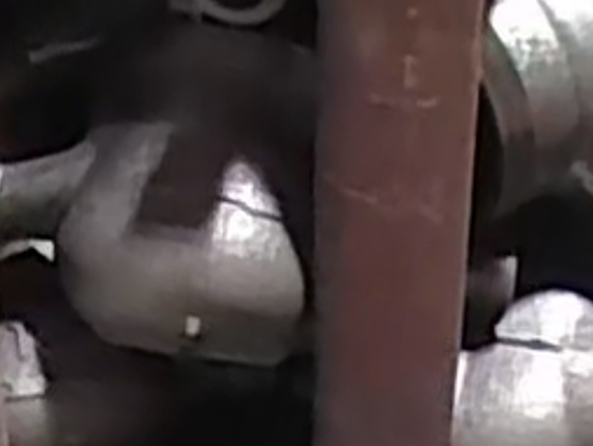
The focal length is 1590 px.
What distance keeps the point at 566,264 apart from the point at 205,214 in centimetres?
12.0

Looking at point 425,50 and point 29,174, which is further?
point 29,174

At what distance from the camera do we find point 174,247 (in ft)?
1.363

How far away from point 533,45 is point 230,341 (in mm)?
115

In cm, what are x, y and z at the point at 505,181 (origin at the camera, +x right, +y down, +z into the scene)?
(5.7, -1.1, 44.2)

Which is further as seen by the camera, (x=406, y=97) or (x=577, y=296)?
(x=577, y=296)

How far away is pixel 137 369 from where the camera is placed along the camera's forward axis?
471 millimetres

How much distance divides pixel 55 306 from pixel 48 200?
4.3 cm

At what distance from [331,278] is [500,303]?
0.066 m

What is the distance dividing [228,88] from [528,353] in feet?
0.393

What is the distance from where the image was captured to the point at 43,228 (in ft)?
1.458

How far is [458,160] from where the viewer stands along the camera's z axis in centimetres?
41.0

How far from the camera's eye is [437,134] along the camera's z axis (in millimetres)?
404

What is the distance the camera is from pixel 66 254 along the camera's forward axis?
0.439 metres

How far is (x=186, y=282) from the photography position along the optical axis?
16.48 inches

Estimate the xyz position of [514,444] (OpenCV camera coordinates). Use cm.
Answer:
(6.3, 6.4, 46.3)

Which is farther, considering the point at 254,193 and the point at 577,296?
the point at 577,296

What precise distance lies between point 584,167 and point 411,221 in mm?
68

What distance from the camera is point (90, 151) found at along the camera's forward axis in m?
0.433

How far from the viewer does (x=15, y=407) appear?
1.534ft

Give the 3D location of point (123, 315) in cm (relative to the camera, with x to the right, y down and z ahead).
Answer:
(-4.8, 2.5, 43.4)
